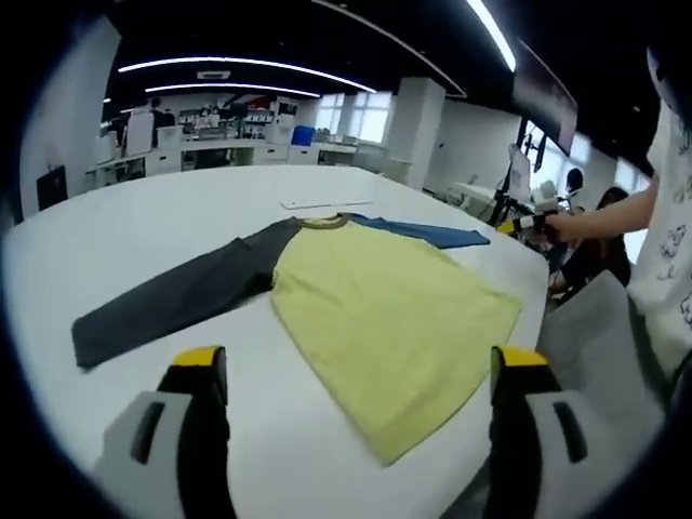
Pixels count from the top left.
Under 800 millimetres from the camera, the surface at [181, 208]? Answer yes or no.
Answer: Yes
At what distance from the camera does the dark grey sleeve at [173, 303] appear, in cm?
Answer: 20.5 centimetres
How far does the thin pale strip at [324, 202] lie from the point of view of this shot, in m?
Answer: 0.624 metres
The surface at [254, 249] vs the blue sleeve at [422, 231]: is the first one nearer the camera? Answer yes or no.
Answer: Yes
